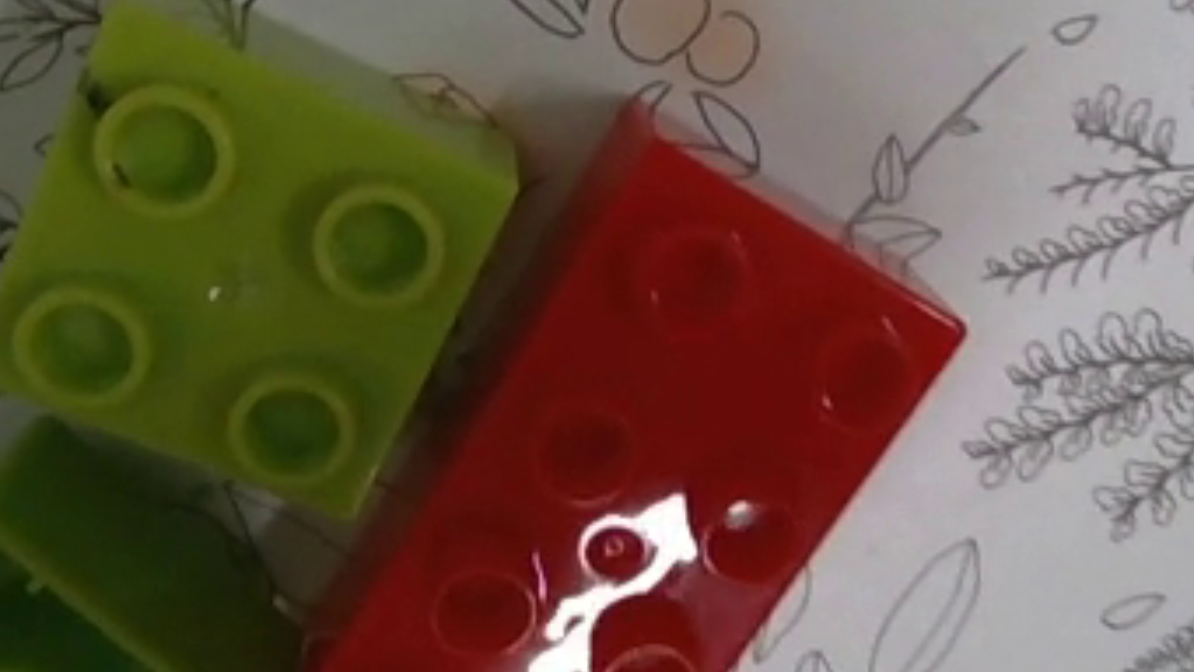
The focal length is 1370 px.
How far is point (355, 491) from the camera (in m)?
0.109
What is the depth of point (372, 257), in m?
0.102
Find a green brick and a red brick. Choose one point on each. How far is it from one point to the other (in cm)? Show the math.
Green brick: pixel (246, 239), depth ≈ 10.1 cm
Red brick: pixel (621, 491), depth ≈ 11.0 cm
Offset across the image ≈ 3.4 cm
Depth offset = 11.0 − 10.1 = 0.9 cm
Total distance = √(offset across the image² + depth offset²) = √(3.4² + 0.9²) = 3.5 cm
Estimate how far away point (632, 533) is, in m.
0.113
